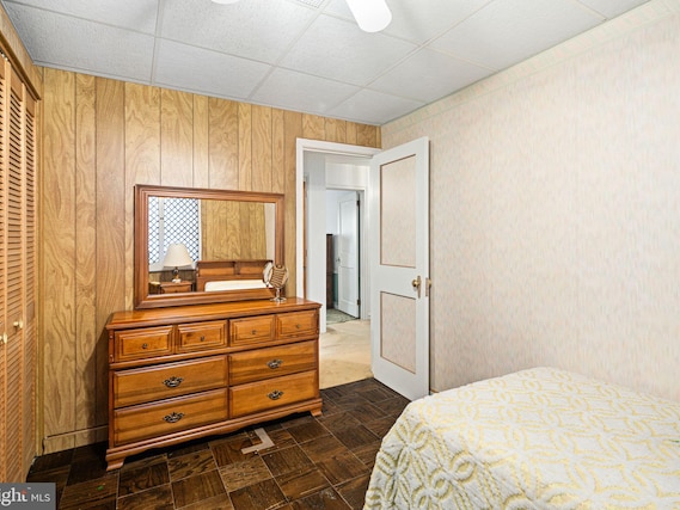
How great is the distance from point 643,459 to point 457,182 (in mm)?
2003

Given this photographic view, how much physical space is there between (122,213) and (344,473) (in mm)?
2211

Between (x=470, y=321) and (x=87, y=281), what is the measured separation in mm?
2631

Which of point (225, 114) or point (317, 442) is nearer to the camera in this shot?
point (317, 442)

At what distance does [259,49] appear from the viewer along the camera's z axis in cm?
217

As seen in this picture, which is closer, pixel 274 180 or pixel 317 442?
pixel 317 442

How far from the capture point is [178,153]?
9.11 ft

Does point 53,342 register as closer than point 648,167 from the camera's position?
No

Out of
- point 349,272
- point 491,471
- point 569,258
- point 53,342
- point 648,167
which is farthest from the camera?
point 349,272

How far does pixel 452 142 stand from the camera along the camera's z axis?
281 cm

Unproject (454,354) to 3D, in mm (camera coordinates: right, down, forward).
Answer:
(878, 756, 2819)

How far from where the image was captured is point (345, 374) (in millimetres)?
3739

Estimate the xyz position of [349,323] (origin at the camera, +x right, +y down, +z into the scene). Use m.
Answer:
(0.16, 1.09, 5.97)

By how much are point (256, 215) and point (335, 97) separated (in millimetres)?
1113

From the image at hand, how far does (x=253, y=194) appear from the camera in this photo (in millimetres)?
3033

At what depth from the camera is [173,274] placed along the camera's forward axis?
9.08 feet

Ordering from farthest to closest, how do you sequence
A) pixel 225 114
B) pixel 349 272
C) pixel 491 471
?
pixel 349 272, pixel 225 114, pixel 491 471

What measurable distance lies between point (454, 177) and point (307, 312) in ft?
4.95

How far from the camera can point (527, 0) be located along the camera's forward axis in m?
1.69

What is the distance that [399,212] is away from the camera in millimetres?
3262

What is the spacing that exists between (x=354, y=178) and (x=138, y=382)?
4.43 metres

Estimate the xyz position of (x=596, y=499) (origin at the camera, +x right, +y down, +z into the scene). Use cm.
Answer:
(72, 69, 102)

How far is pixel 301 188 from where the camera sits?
325 cm
